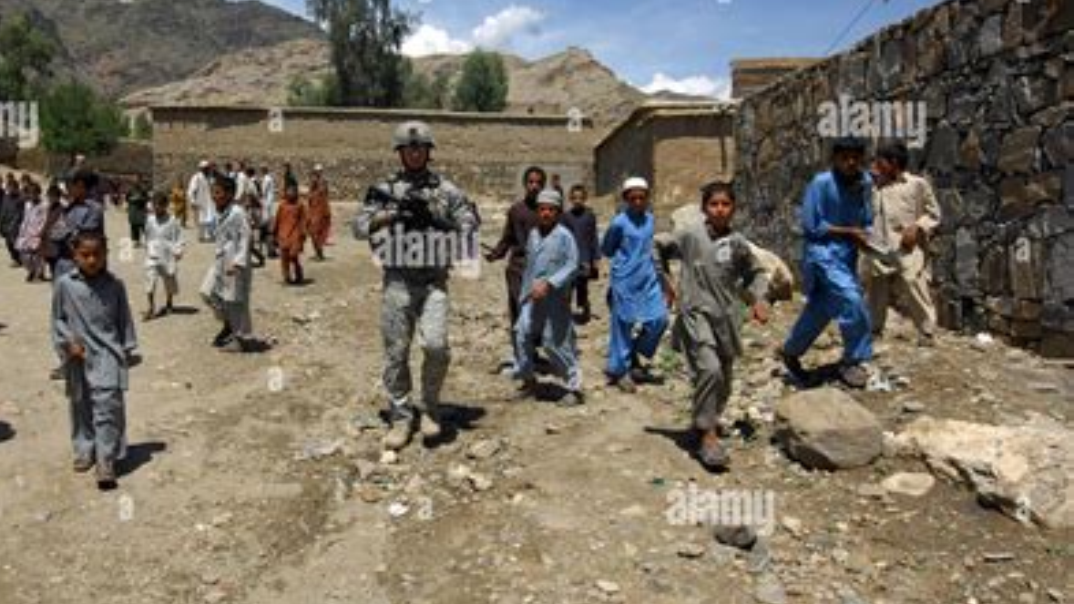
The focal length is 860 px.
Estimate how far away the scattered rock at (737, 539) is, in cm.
405.1
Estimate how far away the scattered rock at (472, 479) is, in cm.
494.1
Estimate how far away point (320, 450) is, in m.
5.557
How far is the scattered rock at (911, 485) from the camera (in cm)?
433.4
